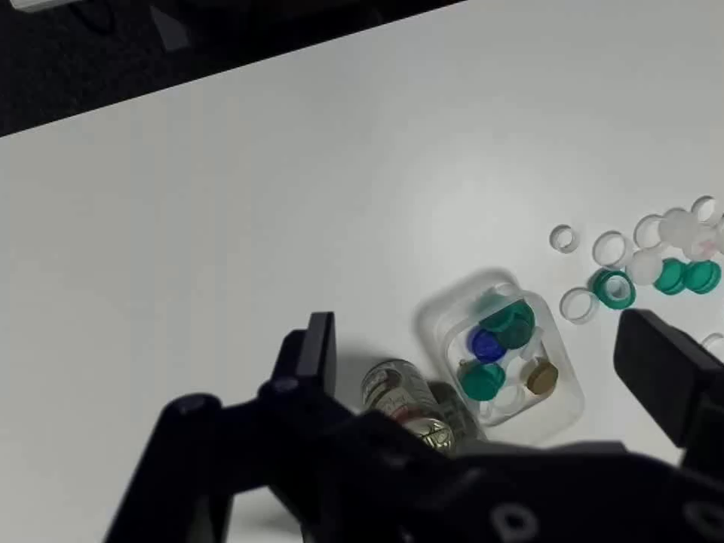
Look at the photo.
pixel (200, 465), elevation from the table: 402 millimeters
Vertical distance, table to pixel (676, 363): 384 millimeters
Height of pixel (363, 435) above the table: 404 millimeters
